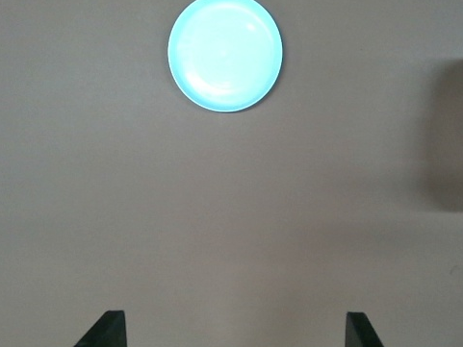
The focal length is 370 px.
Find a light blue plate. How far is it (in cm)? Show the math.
Pixel: (224, 43)
Edge pixels: (168, 52), (281, 52)
Apparent size = 281 - 168 = 113 px
Actual size ≈ 18.2 cm
Distance = focal length * actual size / apparent size = 370 * 18.2 / 113 = 59.6 cm
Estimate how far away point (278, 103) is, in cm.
62.8
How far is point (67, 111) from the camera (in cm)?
64.1
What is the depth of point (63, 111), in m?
0.641
